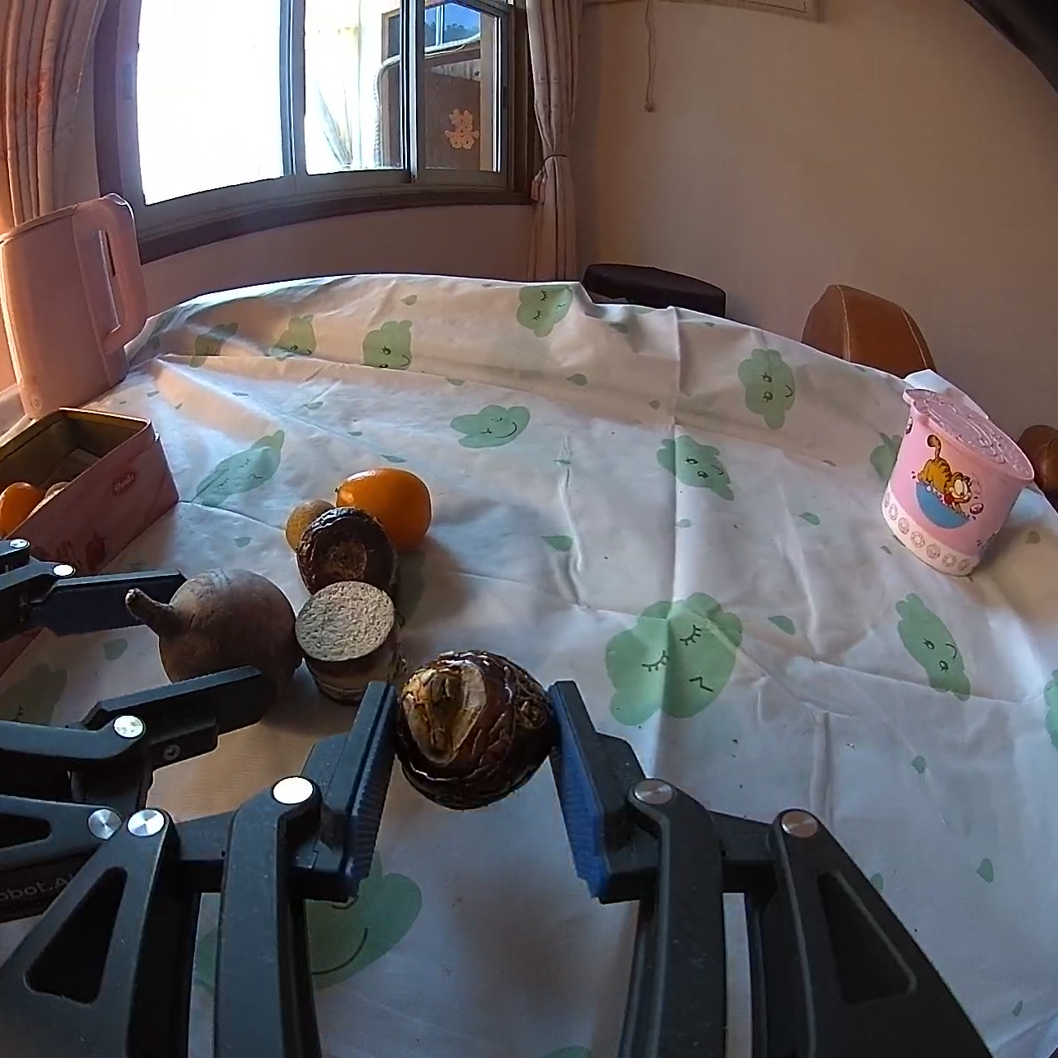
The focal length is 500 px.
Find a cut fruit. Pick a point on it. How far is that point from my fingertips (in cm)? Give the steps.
Where the fingertips would meet: pixel (471, 702), depth ≈ 12.9 cm
Cut fruit: pixel (474, 737), depth ≈ 9.7 cm
Forward = object depth - fingertip depth = 9.7 - 12.9 = -3.2 cm
Right of the fingertips ≈ 0.0 cm
Down from the fingertips ≈ -0.2 cm
Total distance = √(forward² + right² + down²) = √((-3.2)² + 0.0² + (-0.2)²) = 3.2 cm
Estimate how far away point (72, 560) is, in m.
0.187
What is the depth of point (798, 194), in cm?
134.6
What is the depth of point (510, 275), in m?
1.983
